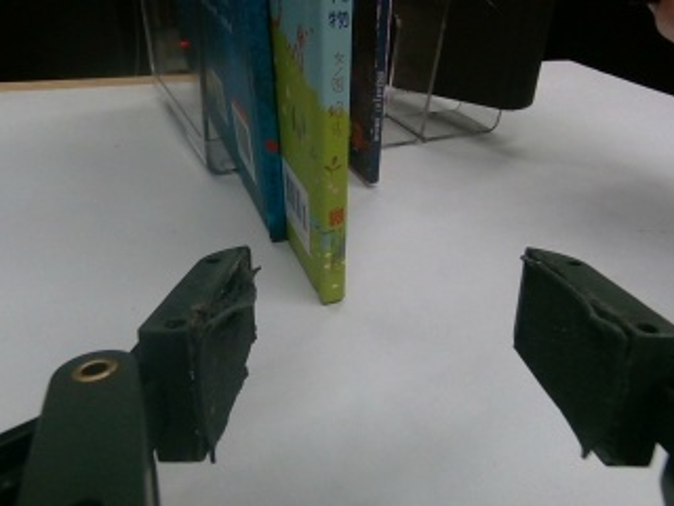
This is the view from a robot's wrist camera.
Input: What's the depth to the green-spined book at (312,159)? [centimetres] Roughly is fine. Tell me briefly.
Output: Maybe 20 centimetres.
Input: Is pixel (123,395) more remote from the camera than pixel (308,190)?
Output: No.
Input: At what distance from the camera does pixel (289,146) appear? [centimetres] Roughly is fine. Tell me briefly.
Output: I'd estimate 23 centimetres.
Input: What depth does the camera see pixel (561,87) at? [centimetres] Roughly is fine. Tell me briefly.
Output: Roughly 63 centimetres.
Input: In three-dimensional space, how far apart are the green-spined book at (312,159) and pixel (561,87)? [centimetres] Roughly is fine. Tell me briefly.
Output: Close to 57 centimetres.
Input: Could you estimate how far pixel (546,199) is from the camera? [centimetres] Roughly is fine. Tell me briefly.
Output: It's about 36 centimetres away.
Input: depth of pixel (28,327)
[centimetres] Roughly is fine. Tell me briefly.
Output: 20 centimetres or so.
